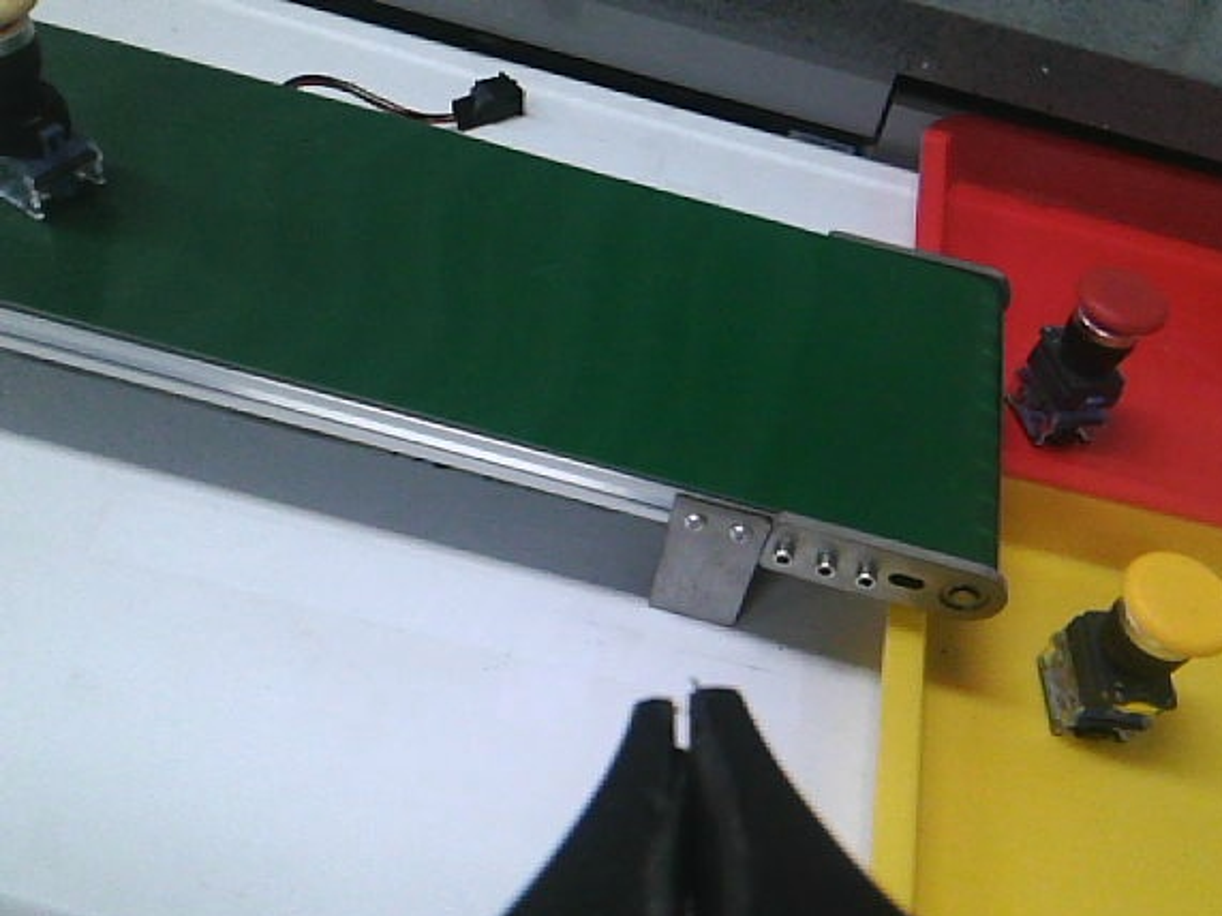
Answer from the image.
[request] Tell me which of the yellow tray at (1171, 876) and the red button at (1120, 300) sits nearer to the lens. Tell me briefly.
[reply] Closer: the yellow tray
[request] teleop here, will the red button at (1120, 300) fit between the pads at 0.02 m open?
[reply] no
